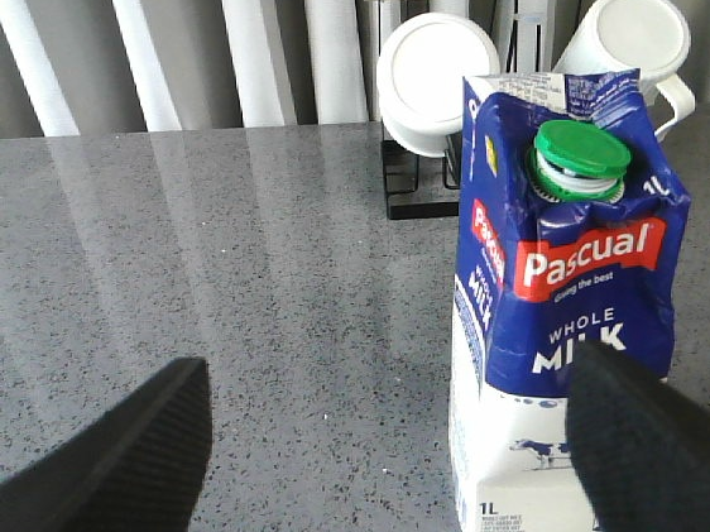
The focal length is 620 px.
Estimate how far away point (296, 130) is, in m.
0.678
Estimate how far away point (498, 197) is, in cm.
20.3
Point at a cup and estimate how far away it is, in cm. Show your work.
Pixel: (629, 30)
Opposite edges: (584, 17), (684, 83)
Apparent size = sqrt((684 - 584)^2 + (83 - 17)^2) = 120 px
Physical size ≈ 8.4 cm
Depth = focal length * physical size / apparent size = 620 * 8.4 / 120 = 43.4 cm
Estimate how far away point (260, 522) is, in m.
0.301
